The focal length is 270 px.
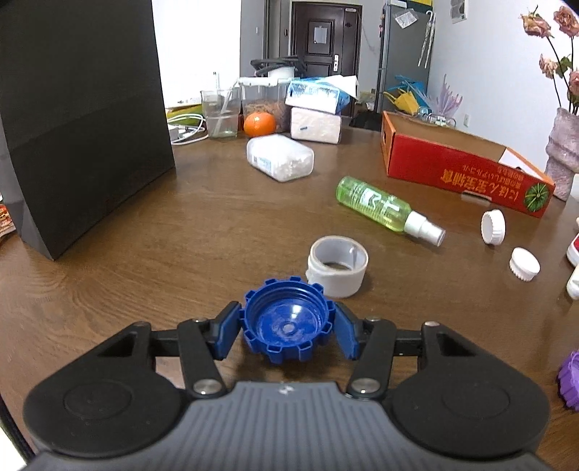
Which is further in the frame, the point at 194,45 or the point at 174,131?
the point at 194,45

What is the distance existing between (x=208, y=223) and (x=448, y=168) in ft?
1.144

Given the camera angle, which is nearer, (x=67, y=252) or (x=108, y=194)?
(x=67, y=252)

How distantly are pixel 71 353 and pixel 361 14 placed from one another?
5098mm

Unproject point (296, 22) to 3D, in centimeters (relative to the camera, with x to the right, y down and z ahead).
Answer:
(14.1, -373.1, 349.8)

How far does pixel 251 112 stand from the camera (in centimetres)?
55.2

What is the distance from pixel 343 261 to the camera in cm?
22.2

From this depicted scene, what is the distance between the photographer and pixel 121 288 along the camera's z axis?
0.197 metres

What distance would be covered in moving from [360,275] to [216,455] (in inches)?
6.80

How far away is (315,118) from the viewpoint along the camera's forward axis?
48.8 centimetres

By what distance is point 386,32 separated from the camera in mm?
2147

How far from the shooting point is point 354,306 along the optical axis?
195 mm

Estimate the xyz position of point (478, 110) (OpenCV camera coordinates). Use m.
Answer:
(1.288, -0.884, 1.335)

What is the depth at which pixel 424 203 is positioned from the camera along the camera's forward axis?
33.2 centimetres

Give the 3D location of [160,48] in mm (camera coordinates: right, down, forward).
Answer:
(-1425, -2162, 2203)

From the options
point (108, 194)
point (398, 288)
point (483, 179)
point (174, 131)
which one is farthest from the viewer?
point (174, 131)

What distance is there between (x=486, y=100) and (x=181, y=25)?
2900 mm

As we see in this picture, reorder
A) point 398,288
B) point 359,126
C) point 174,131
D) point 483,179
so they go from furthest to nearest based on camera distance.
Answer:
point 359,126 > point 174,131 > point 483,179 > point 398,288

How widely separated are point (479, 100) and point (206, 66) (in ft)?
8.307

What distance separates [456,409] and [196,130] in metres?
0.620

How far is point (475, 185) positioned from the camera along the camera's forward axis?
34.9 cm

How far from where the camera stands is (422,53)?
2174 mm

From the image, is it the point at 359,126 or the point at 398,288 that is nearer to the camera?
the point at 398,288
